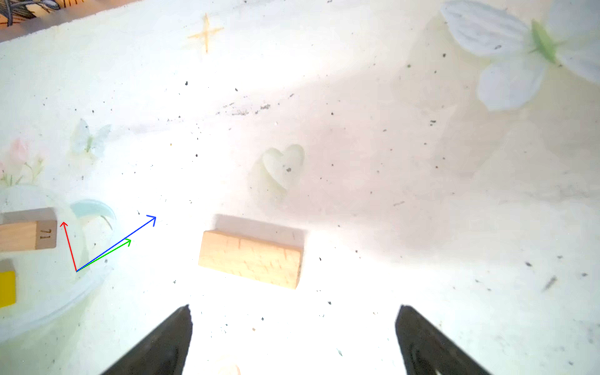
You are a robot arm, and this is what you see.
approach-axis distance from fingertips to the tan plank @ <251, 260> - 53 millimeters
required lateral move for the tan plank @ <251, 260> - left
